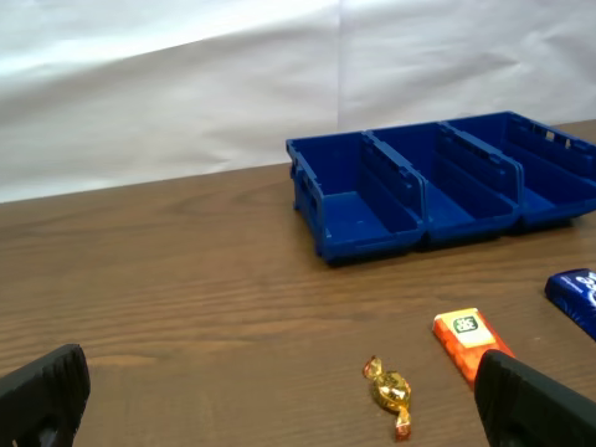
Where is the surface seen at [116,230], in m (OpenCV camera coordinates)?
(-0.224, 0.009, 0.482)

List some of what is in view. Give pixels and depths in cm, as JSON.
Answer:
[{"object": "gold-wrapped candies", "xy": [389, 391], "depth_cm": 27.1}, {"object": "orange packs", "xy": [469, 344], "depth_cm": 29.7}]

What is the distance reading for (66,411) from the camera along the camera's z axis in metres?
0.089

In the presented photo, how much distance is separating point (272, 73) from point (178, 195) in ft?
0.695

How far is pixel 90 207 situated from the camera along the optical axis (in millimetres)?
533

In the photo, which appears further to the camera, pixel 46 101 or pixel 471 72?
pixel 471 72

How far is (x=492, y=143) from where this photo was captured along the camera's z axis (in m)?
0.534

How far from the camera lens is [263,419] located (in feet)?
0.876

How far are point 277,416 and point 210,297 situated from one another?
0.456ft

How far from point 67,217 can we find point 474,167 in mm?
503

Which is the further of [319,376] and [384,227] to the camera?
[384,227]

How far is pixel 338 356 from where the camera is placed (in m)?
0.309

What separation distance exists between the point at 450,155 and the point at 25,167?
22.44 inches

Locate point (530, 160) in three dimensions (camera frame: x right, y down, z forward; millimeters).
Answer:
(275, -74, 493)

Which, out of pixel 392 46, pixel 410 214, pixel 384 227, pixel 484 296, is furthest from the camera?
pixel 392 46

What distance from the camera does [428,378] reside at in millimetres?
291

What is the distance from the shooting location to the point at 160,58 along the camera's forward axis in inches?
20.18

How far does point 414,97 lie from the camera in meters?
0.615
